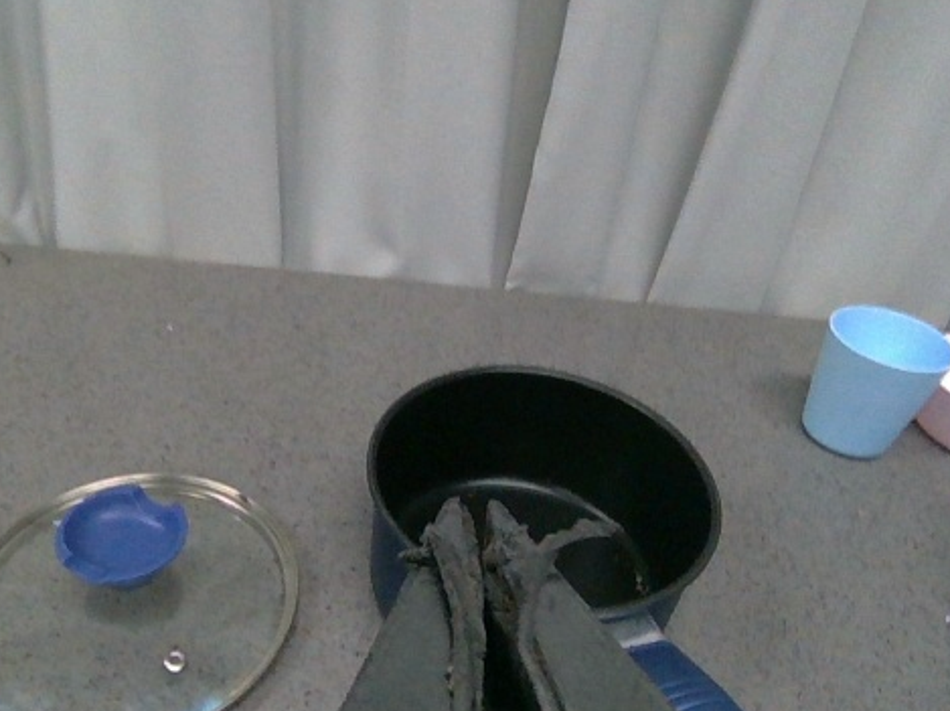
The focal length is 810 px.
Is the left half of the image free of the cup?
yes
For someone being photographed and looking back at this camera, is the cup on their right or left?
left
